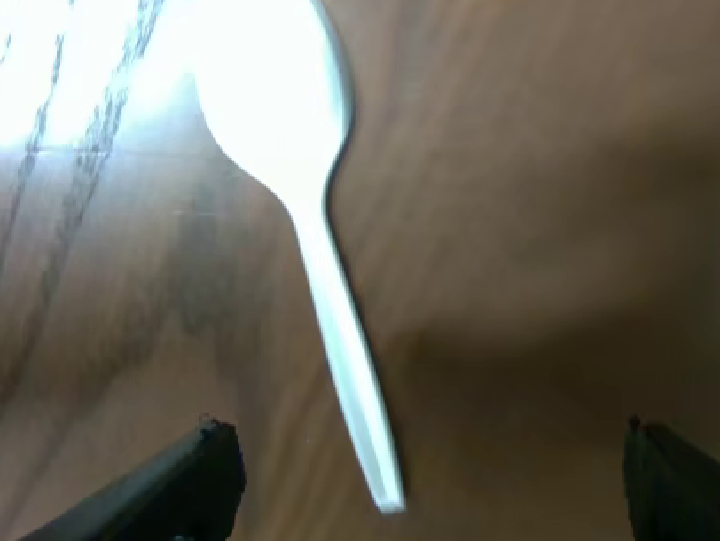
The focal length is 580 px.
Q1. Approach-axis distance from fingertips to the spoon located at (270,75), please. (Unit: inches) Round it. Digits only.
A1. 3

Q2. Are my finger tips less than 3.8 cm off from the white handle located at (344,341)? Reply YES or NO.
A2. NO

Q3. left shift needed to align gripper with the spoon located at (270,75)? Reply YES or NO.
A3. YES

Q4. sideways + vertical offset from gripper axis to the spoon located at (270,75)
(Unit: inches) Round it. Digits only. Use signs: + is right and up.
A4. (-2, 2)

